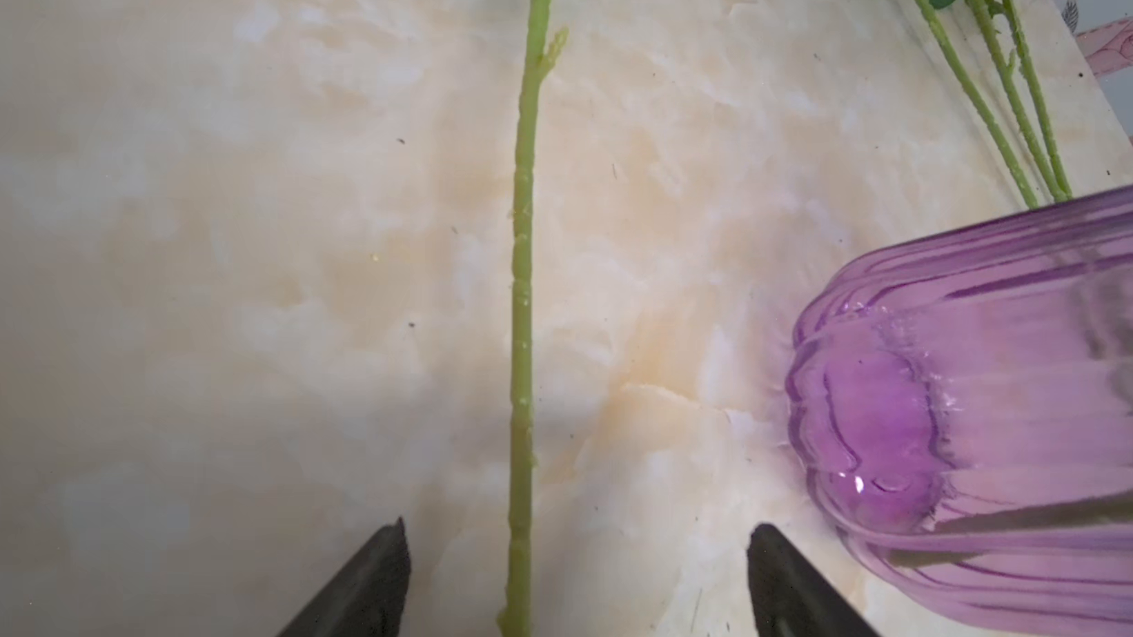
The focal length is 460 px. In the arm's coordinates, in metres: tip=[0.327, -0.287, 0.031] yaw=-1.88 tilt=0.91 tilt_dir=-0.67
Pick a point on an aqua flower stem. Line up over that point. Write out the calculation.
Aqua flower stem: at (524, 245)
Where the gripper would land: (545, 542)
Error right in the picture ≈ -0.008 m
Error up in the picture ≈ 0.072 m
Picture right, in the arm's axes = (cos(yaw), sin(yaw)) = (cos(-1.88), sin(-1.88)) = (-0.304, -0.953)
Picture up, in the arm's axes = (-sin(yaw), cos(yaw)) = (0.953, -0.304)
Move = error right × picture right + error up × picture up = -0.008 × (-0.304, -0.953) + 0.072 × (0.953, -0.304) = (0.071, -0.014) m
Target = tip + move = (0.327, -0.287) + (0.071, -0.014) = (0.398, -0.301) m
Distance to move = √(0.071² + (-0.014)²) = 0.072 m
Already lined up (within 0.02 m)? 0.072 ≥ 0.02, so no
